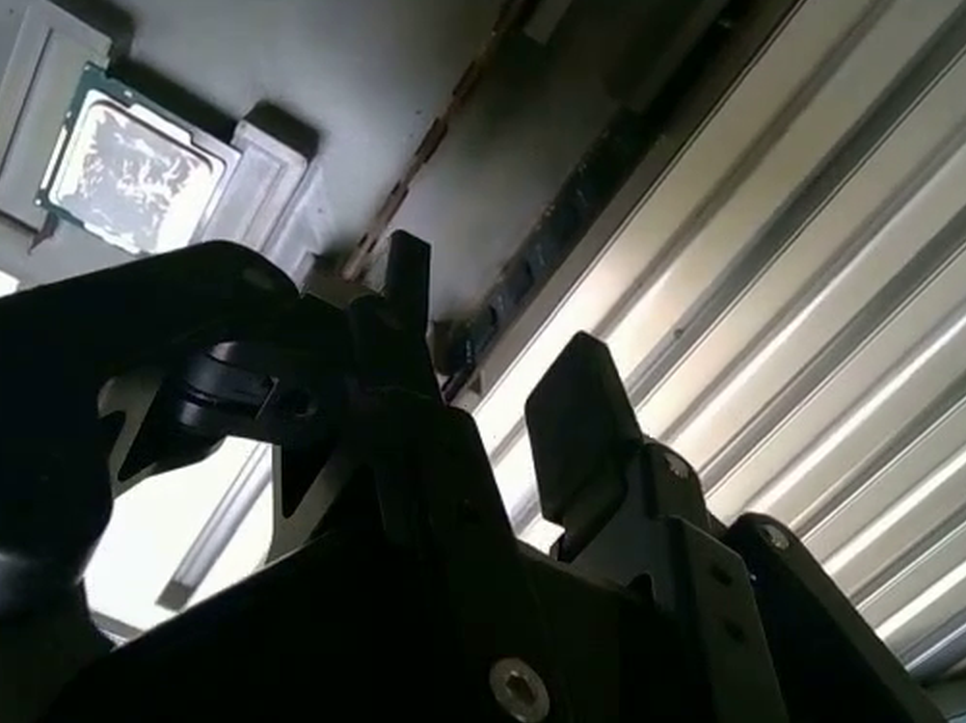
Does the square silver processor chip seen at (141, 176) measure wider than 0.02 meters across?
yes

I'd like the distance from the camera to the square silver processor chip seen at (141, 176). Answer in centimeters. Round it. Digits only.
17

